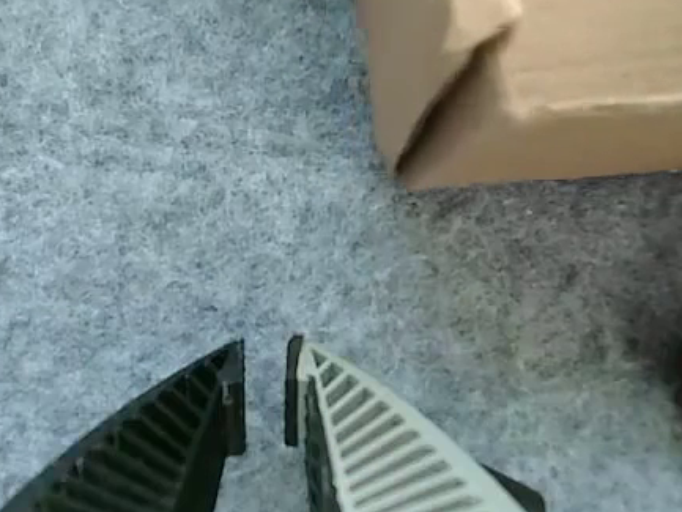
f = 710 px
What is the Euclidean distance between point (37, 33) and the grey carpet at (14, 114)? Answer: 15 millimeters.
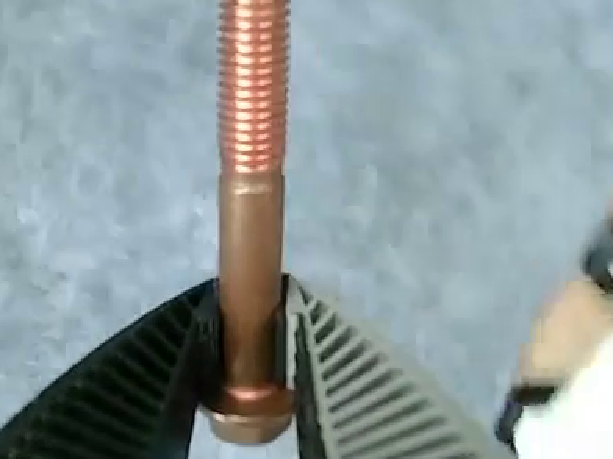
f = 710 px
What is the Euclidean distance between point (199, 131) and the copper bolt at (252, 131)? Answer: 35 millimeters.
